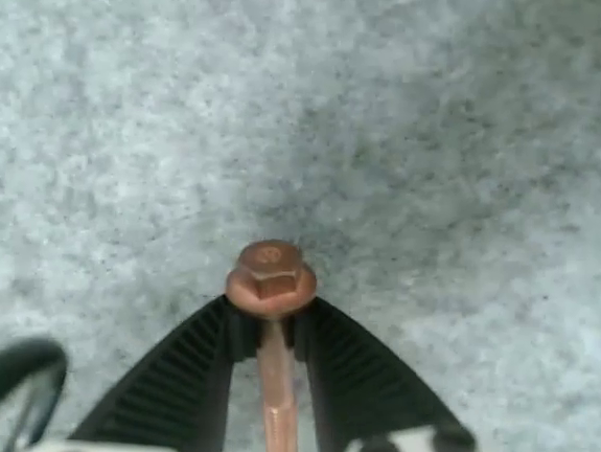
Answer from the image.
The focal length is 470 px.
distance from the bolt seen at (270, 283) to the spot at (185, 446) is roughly 0.040 meters
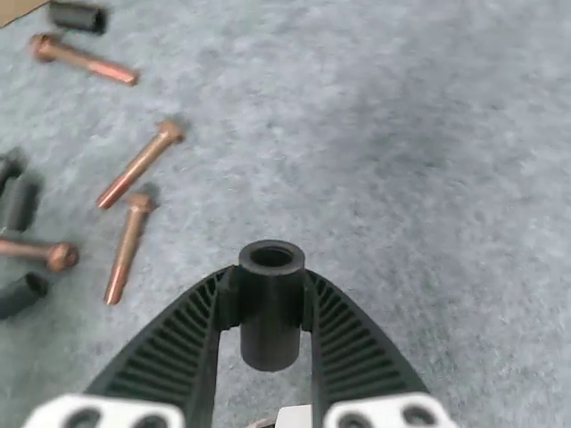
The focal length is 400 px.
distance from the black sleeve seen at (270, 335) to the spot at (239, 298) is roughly 0.015 meters
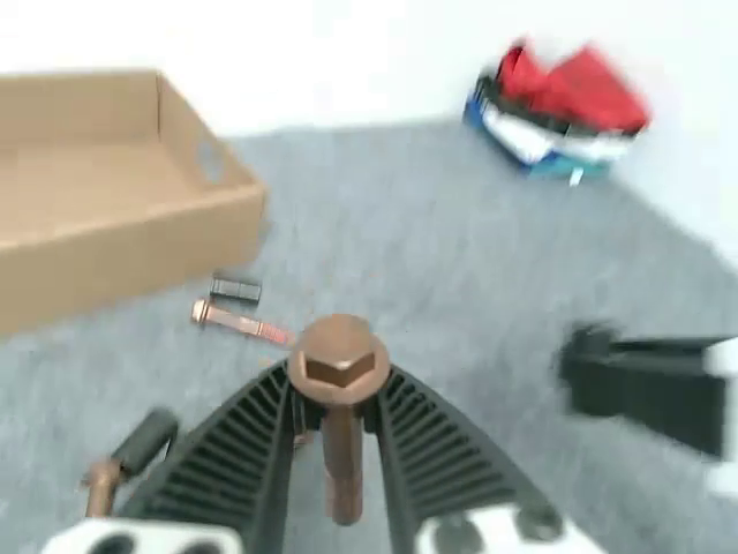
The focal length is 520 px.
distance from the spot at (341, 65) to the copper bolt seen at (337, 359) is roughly 0.513 meters
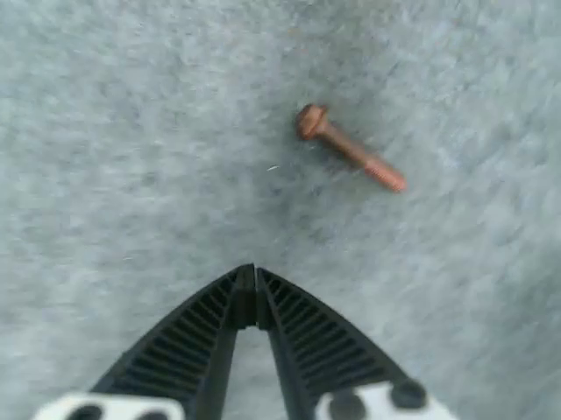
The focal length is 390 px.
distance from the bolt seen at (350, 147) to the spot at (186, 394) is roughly 0.164 meters
